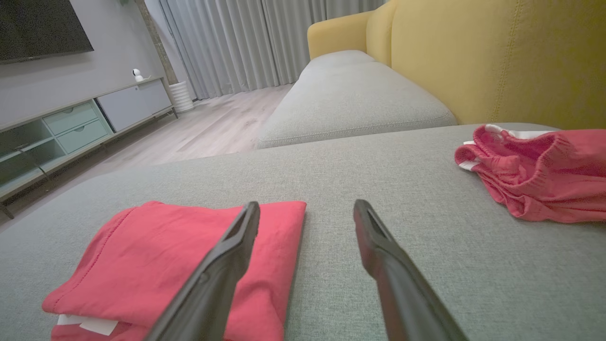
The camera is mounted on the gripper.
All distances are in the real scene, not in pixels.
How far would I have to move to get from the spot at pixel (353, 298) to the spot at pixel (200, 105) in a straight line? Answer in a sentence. A straight line from the spot at pixel (353, 298) to the spot at pixel (200, 105) would be 153.7 in long.
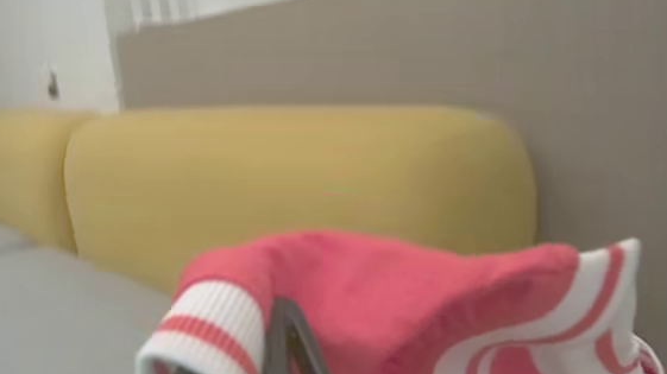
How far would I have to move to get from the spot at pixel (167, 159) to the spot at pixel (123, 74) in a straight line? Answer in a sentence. A straight line from the spot at pixel (167, 159) to the spot at pixel (123, 74) would be 31.0 in long.
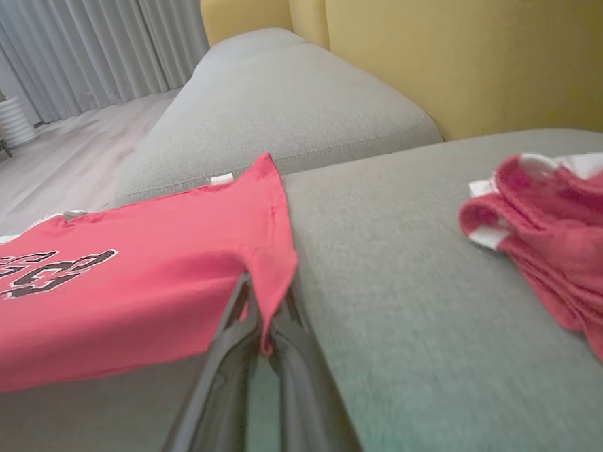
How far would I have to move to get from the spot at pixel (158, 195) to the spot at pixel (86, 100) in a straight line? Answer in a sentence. A straight line from the spot at pixel (158, 195) to the spot at pixel (86, 100) would be 146.3 in long.
